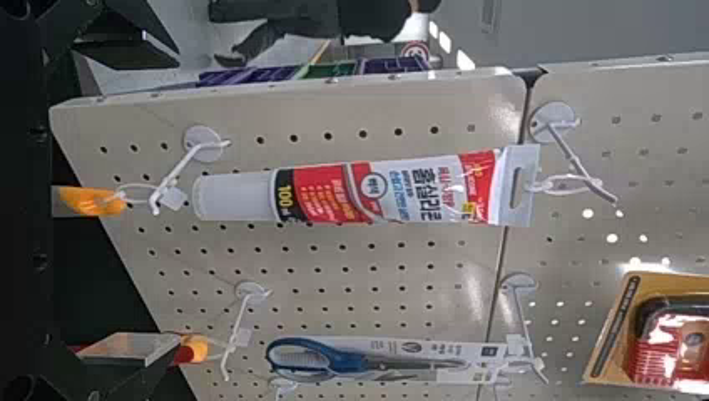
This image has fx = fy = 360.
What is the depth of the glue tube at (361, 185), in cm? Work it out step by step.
Actual span ≈ 19.5 cm
Opposite edges: (194, 185), (514, 185)
Apparent span = 514 - 194 = 320 px
Distance from the camera = focal length * actual span / apparent span = 360 * 19.5 / 320 = 21.9 cm
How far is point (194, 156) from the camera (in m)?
0.314
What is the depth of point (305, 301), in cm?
40.4
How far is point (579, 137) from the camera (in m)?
0.288
